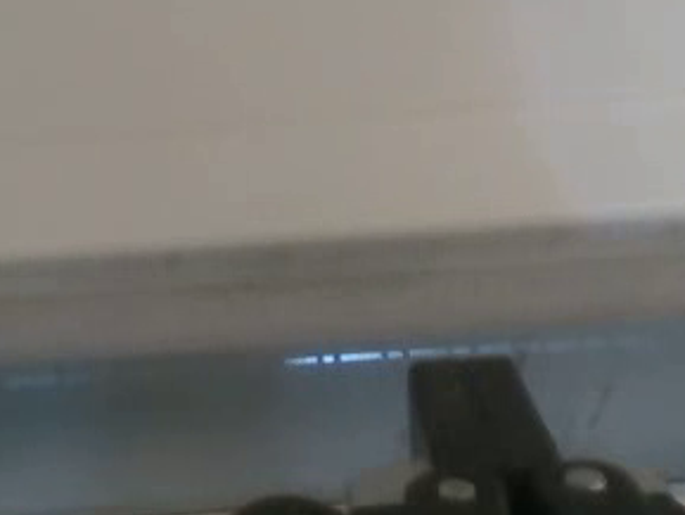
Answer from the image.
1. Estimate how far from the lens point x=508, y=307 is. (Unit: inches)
Looks like 10.0 inches.
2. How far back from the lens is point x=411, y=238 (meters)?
0.232 meters.
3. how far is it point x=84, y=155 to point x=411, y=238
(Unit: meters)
I'd say 0.055 meters.
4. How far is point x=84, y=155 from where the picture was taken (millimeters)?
I'd estimate 230 millimeters.
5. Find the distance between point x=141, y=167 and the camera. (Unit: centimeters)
23.0 centimeters, roughly.
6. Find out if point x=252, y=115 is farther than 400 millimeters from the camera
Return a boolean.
false
